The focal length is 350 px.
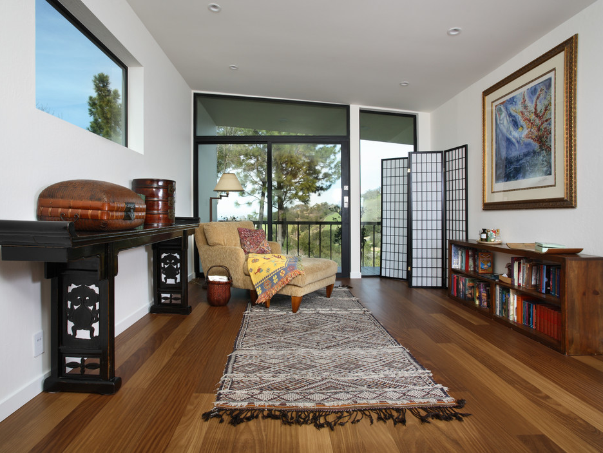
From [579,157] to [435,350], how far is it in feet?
5.88

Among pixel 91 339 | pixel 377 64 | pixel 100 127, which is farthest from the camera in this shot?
pixel 377 64

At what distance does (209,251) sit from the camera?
3.66m

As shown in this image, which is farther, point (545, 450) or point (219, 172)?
point (219, 172)

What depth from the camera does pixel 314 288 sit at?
3.46m

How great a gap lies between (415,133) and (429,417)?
174 inches

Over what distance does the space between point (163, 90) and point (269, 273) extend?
2228 millimetres

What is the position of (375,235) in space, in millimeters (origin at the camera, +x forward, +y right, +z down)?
(5264, 1099, 130)

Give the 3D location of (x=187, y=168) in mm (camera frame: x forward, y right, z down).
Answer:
(4780, -1559, -789)

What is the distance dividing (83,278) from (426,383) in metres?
1.85

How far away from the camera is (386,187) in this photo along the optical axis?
5.10 m

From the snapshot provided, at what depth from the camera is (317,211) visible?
5095mm

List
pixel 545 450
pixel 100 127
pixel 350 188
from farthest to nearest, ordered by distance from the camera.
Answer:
pixel 350 188 > pixel 100 127 > pixel 545 450

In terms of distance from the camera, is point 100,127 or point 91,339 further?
point 100,127

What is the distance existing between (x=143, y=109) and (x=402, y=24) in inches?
90.6

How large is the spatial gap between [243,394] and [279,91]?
4.01 meters

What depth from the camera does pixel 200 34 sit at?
3229 mm

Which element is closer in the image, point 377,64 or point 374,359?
point 374,359

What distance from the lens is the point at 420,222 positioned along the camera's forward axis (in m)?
4.64

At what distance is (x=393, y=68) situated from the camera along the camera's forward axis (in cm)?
370

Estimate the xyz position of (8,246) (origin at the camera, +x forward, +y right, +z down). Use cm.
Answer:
(140, -119, 8)

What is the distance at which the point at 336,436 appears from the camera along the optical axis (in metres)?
1.42

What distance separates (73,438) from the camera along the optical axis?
4.50 feet
